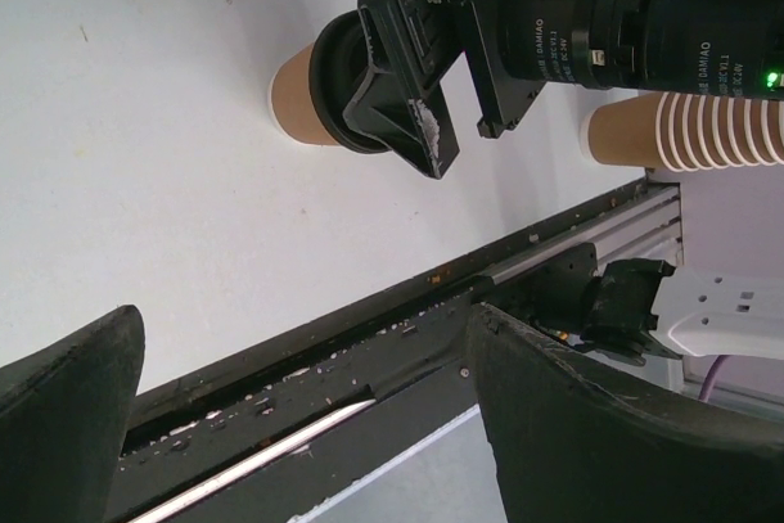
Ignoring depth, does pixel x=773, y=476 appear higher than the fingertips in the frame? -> no
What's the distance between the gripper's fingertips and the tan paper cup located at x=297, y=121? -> about 10.6 in
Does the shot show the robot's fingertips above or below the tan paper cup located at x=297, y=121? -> below
